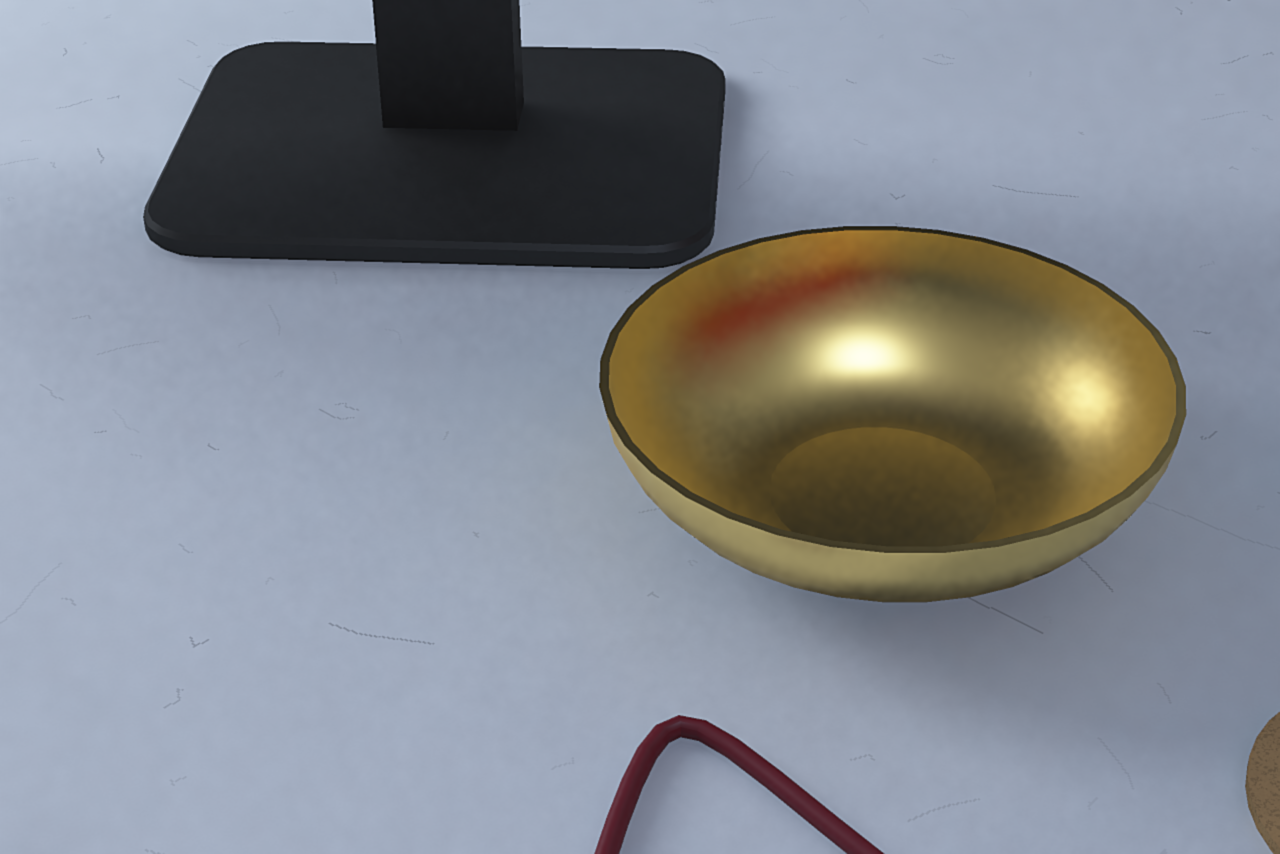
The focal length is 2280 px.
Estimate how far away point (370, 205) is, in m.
0.877
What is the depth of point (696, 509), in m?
0.656
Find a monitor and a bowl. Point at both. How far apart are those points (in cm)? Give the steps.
Monitor: pixel (447, 149), depth ≈ 91.3 cm
Bowl: pixel (891, 409), depth ≈ 77.0 cm
Gap in the image plane ≈ 19.3 cm
Depth gap = 91.3 - 77.0 = 14.3 cm
Total distance = √(gap in the image plane² + depth gap²) = √(19.3² + 14.3²) = 24.0 cm
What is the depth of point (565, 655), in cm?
67.7
